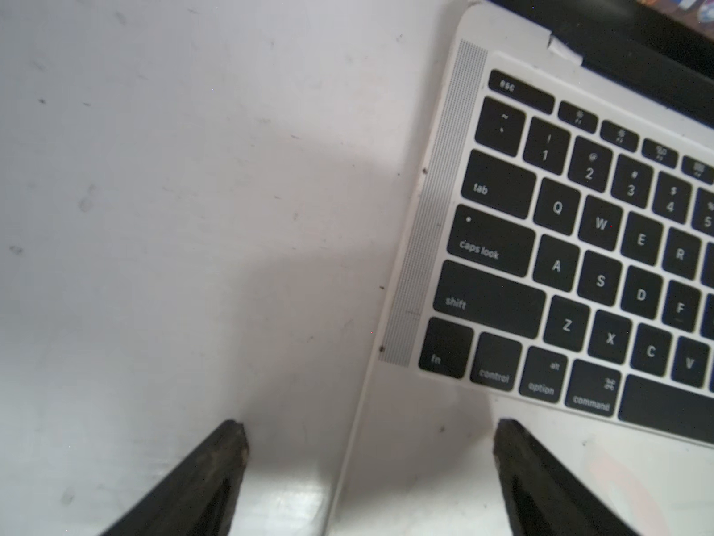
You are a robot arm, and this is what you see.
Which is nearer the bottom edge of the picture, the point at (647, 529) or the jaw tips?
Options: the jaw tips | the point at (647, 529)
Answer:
the point at (647, 529)
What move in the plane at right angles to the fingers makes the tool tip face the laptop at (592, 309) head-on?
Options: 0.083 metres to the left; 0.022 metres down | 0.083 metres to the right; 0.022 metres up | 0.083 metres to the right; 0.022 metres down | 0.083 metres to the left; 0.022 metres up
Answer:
0.083 metres to the right; 0.022 metres up
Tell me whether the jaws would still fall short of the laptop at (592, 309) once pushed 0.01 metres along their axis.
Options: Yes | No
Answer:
Yes
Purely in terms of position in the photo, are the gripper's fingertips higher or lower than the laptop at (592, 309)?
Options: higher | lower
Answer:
lower
